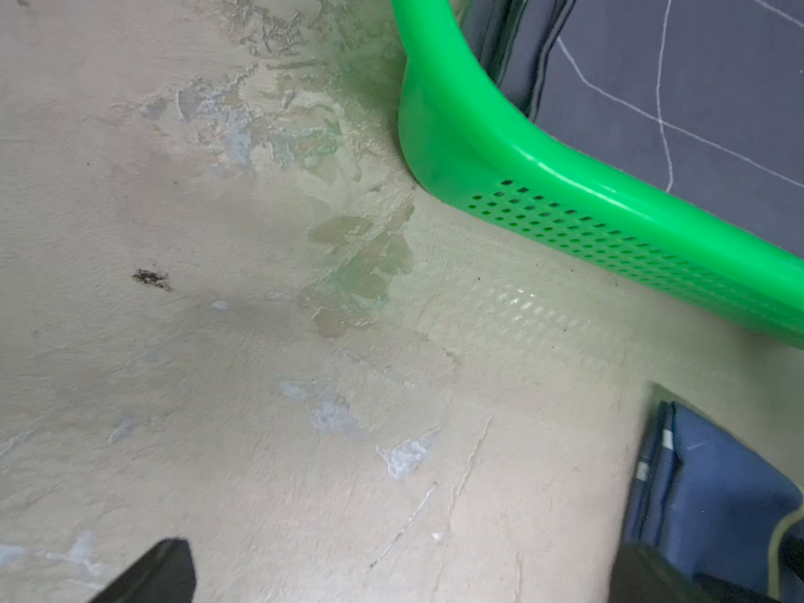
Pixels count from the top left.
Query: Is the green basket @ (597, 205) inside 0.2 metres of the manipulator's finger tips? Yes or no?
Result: yes
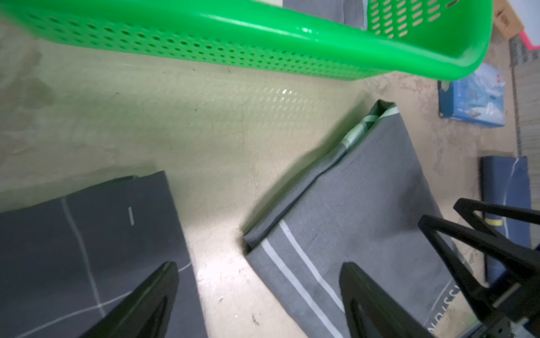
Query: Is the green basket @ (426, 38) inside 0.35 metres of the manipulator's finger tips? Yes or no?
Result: yes
